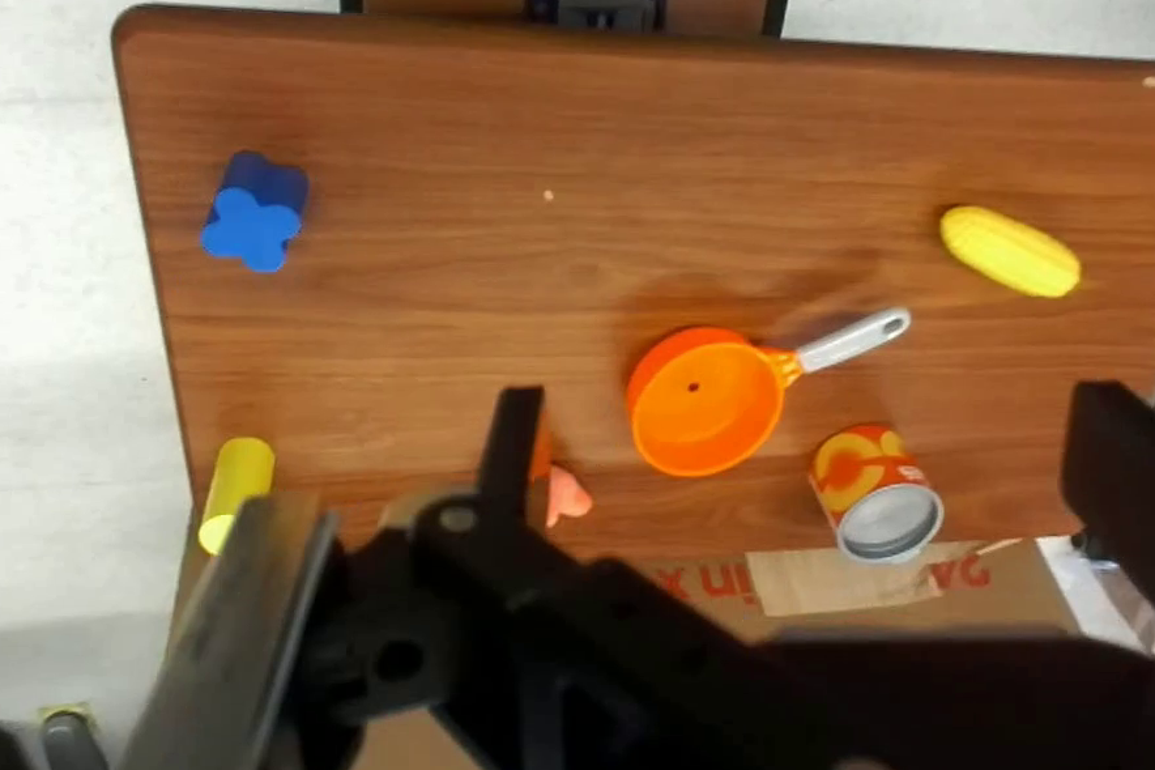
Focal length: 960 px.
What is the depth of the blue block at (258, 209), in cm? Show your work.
Actual size ≈ 4.7 cm
Edges: (240, 261), (274, 163)
Apparent size = √((274 − 240)² + (261 − 163)²) = 104 px
Distance from the camera = focal length × actual size / apparent size = 960 × 4.7 / 104 = 43.4 cm
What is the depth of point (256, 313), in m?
0.484
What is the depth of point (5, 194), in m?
1.125
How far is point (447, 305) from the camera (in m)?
0.501
